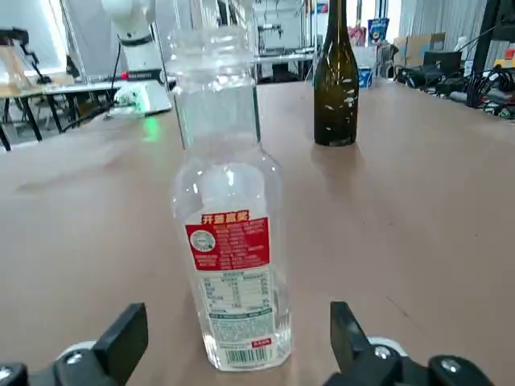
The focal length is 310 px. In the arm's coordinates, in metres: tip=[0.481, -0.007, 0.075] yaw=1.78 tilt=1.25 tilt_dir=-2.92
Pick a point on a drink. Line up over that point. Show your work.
Drink: at (228, 188)
Going straight down, the gripper lands: below the image
Offset right in the image ≈ -0.002 m
Offset up in the image ≈ 0.016 m
Image right, in the arm's axes = (cos(yaw), sin(yaw)) = (cos(1.78), sin(1.78)) = (-0.208, 0.978)
Image up, in the arm's axes = (-sin(yaw), cos(yaw)) = (-0.978, -0.208)
Move = offset right × image right + offset up × image up = -0.002 × (-0.208, 0.978) + 0.016 × (-0.978, -0.208) = (-0.015, -0.005) m
Goal = tip + move = (0.481, -0.007) + (-0.015, -0.005) = (0.466, -0.012) m
Distance to move = √((-0.015)² + (-0.005)²) = 0.016 m
Lined up to begin with (within 0.02 m)? 0.016 < 0.02, so yes
